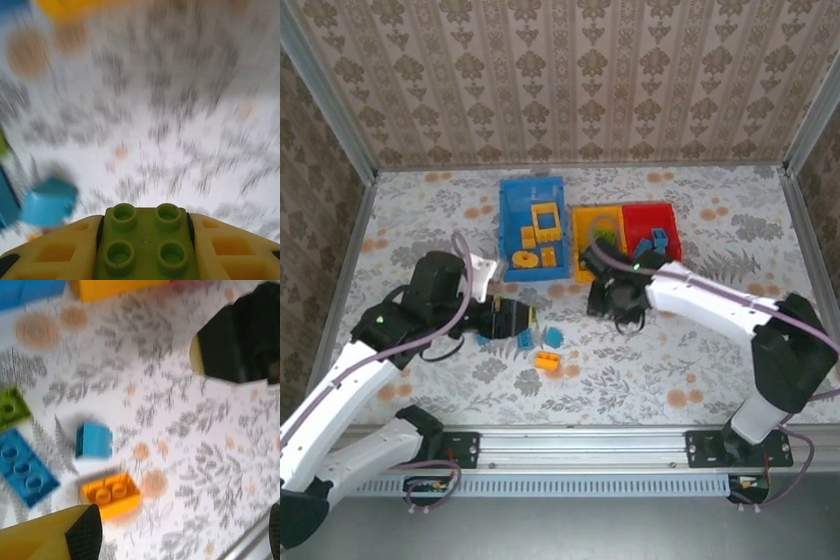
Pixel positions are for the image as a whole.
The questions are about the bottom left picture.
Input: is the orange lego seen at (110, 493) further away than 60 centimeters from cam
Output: no
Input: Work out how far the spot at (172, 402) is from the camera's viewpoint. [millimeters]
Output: 358 millimeters
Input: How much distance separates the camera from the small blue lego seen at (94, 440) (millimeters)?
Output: 281 millimeters
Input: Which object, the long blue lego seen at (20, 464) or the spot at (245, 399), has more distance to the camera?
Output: the spot at (245, 399)
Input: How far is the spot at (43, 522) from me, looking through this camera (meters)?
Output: 0.082 meters
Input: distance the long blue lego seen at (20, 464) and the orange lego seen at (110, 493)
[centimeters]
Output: 8.0 centimeters
